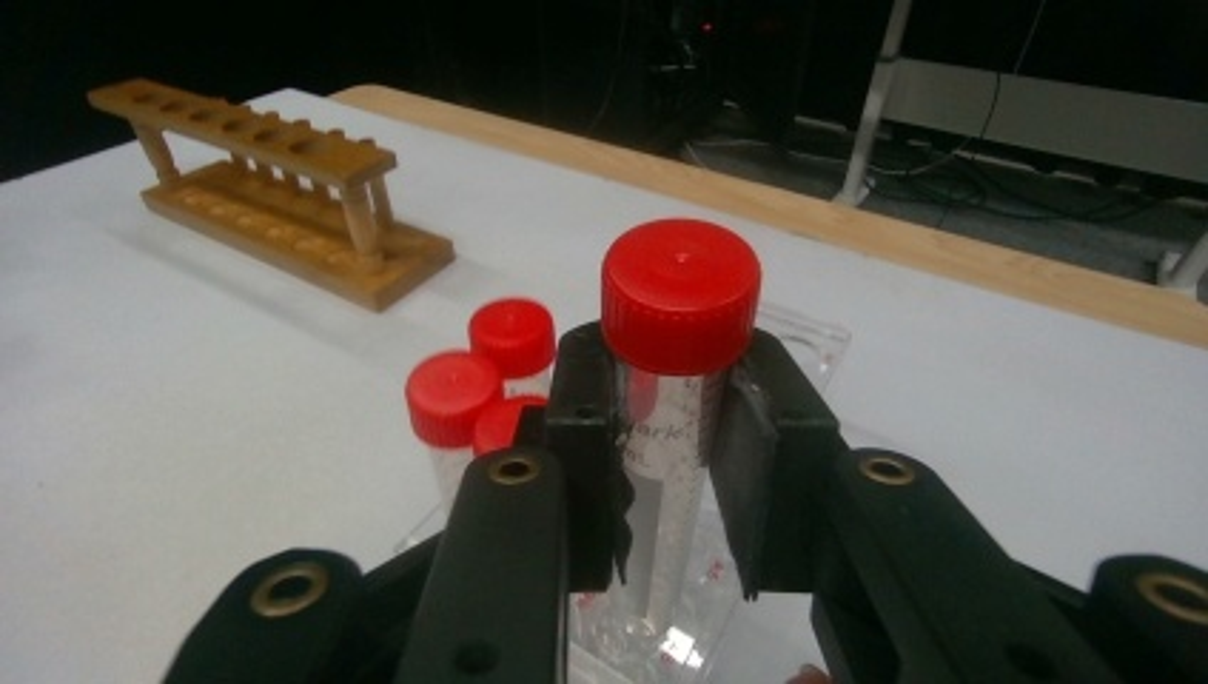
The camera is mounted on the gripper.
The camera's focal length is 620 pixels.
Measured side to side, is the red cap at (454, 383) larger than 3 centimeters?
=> no
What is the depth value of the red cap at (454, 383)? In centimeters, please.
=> 13.4 centimeters
